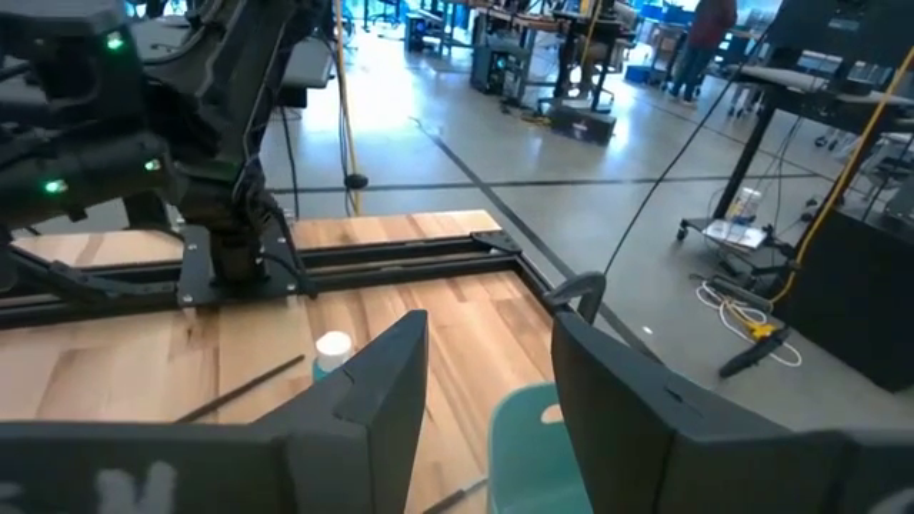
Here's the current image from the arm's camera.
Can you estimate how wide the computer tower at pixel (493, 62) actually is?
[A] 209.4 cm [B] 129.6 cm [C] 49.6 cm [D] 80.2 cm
C
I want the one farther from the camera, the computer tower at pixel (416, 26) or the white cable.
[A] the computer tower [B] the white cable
A
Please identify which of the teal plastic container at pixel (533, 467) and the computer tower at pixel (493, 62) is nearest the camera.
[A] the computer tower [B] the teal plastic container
B
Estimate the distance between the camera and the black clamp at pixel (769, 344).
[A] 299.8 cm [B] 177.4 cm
B
